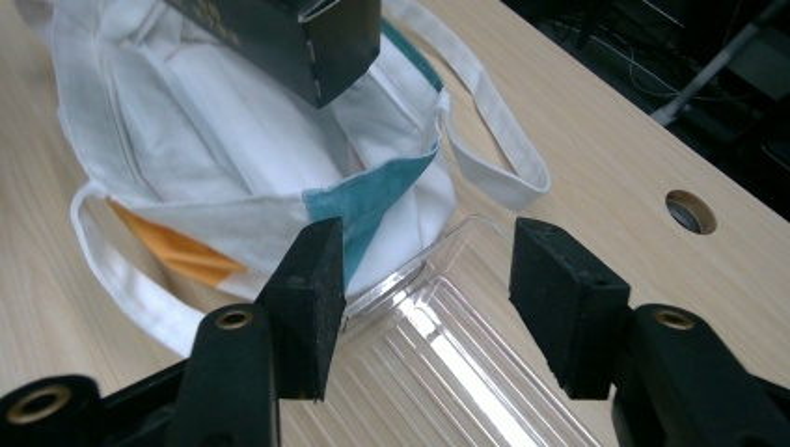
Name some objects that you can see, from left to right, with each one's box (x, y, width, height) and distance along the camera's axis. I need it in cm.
- white tote bag: [19, 0, 531, 356], 27.8 cm
- black box: [166, 0, 214, 108], 16.0 cm
- clear plastic tray: [281, 218, 317, 227], 25.8 cm

